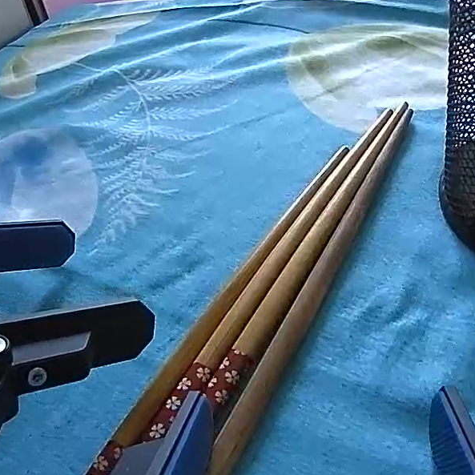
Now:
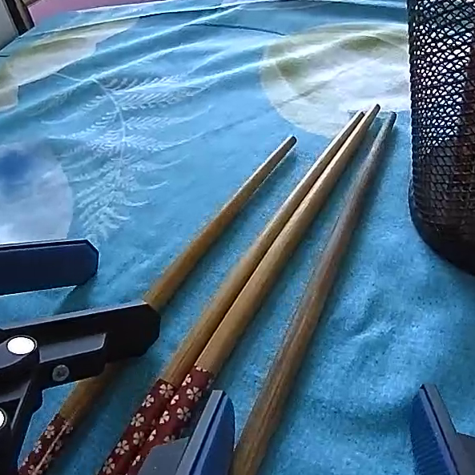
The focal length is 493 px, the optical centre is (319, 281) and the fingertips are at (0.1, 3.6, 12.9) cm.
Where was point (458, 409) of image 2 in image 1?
out of view
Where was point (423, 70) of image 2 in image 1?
[459, 69]
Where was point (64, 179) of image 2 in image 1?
[88, 166]
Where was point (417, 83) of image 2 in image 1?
[453, 81]
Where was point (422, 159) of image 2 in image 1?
[455, 154]
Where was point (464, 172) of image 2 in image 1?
out of view
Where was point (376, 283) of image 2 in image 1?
[410, 273]
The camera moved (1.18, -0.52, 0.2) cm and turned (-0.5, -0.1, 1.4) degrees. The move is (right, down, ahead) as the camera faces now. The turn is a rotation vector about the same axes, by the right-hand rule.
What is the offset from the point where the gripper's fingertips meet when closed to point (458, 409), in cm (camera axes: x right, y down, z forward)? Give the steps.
Match in image 1: out of view, so can't triangulate
Estimated depth ≈ 12.6 cm
Right of the camera ≈ 3.8 cm
Down from the camera ≈ 3.5 cm
From the fingertips = (right, down, depth) − fingertips = (3.8, 3.5, 12.6) − (0.1, 3.6, 12.9) = (3.7, -0.1, -0.3) cm
Between the fingers? maybe
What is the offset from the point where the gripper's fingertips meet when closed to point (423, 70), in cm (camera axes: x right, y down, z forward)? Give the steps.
Match in image 1: (459, 69)
Lens distortion: too large to triangulate
Estimated depth ≈ 12.5 cm
Right of the camera ≈ 2.9 cm
Down from the camera ≈ -5.8 cm
From the fingertips = (right, down, depth) − fingertips = (2.9, -5.8, 12.5) − (0.1, 3.6, 12.9) = (2.8, -9.4, -0.4) cm
Between the fingers? no
